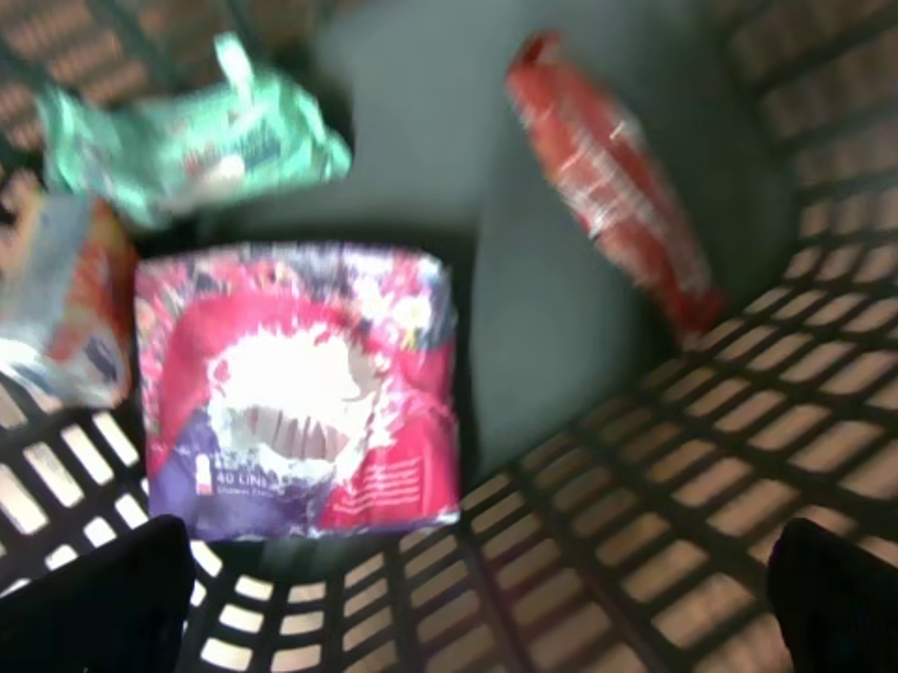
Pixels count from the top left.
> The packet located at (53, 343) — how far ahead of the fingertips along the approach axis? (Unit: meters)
Roughly 0.117 m.
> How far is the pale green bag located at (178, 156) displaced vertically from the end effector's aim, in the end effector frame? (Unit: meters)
0.029 m up.
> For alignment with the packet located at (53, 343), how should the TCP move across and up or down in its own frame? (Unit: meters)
0.147 m to the left; 0.022 m down.
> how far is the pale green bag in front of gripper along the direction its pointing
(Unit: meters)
Roughly 0.188 m.
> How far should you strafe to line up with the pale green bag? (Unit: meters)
0.123 m to the left.
